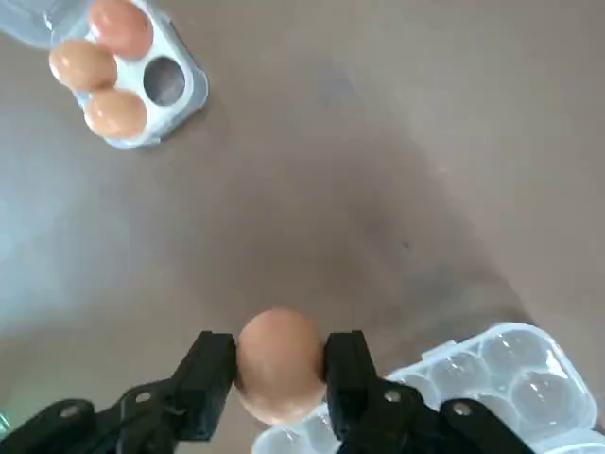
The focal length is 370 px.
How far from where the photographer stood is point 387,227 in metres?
0.322

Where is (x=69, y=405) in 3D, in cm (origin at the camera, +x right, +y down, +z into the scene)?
(-5.8, 4.3, 8.8)

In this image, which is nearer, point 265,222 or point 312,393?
point 312,393

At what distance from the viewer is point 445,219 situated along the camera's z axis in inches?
12.15

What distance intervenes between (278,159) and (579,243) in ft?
0.842

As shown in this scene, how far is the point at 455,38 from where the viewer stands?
0.902ft

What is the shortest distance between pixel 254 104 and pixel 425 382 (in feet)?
0.949

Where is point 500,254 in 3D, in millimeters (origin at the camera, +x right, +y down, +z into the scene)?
(164, 20, 305)

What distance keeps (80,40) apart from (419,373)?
1.316 ft

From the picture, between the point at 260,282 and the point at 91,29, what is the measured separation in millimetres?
253

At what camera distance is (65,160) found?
38.2 centimetres

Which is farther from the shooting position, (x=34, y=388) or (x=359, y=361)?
(x=34, y=388)

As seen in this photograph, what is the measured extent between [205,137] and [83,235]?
0.188 m

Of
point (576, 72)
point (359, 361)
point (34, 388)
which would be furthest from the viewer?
point (34, 388)

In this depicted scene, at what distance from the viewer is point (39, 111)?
374 mm

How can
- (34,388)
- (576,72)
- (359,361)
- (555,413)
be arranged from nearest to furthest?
1. (359,361)
2. (576,72)
3. (555,413)
4. (34,388)

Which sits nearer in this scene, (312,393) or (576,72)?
(312,393)

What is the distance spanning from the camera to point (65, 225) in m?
0.403

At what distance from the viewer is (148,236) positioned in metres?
0.381

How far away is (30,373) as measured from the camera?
1.564 feet

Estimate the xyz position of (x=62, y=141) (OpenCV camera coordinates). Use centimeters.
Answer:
(-25.2, -9.3, 37.7)

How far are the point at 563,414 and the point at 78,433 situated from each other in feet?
1.168

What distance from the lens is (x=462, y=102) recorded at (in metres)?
0.284
